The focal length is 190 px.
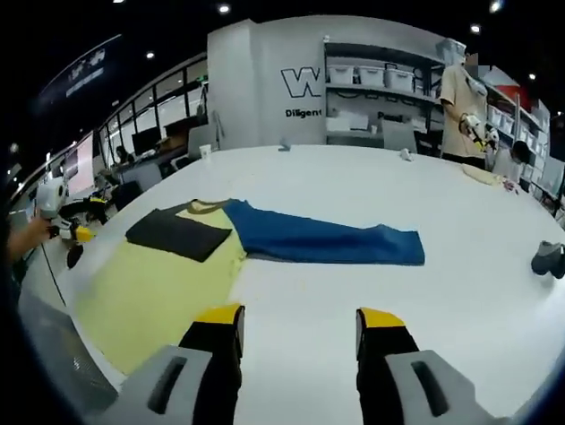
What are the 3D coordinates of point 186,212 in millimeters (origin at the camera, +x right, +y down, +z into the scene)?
(-253, -4, 454)

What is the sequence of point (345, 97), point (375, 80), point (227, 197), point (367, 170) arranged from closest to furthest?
point (227, 197) → point (367, 170) → point (375, 80) → point (345, 97)

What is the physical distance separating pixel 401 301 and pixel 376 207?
247 millimetres

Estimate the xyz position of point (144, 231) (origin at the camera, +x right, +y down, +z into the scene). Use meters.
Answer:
(-0.348, 0.042, 0.382)

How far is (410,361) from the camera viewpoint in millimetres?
41

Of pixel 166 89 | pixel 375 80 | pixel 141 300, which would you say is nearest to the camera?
pixel 141 300

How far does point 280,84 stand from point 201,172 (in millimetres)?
2248

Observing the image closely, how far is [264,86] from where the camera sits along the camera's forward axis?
91.64 inches

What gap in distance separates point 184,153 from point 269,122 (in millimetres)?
1309

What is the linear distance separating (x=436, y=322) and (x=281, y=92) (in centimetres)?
287.8

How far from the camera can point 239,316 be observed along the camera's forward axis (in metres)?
0.088

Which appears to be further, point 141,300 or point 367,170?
point 367,170

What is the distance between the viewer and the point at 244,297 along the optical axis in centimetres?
23.1

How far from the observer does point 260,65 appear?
7.070 feet

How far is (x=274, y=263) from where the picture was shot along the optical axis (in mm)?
282

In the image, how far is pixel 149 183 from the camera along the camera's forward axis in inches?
80.56

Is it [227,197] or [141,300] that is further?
[227,197]

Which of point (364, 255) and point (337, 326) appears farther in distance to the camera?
point (364, 255)

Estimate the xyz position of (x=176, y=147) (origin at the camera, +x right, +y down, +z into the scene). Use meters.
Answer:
(-1.387, -0.860, 2.100)

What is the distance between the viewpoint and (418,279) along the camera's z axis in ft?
0.691

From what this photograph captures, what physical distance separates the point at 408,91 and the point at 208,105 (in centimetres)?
253.5

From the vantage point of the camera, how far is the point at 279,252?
0.959ft

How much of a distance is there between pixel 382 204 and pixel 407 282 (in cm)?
23.1
